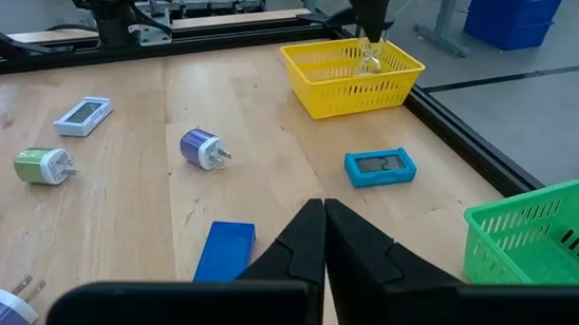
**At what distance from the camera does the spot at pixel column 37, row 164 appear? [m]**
It's roughly 0.312m from the lens.

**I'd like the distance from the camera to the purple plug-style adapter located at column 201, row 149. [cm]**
Roughly 33.0cm from the viewpoint.

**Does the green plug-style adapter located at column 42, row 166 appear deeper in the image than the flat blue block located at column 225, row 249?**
Yes

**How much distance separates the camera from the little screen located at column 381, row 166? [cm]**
The camera is 33.4cm from the little screen located at column 381, row 166.

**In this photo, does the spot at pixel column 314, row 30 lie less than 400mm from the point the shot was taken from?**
No

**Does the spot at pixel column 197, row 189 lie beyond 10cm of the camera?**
Yes

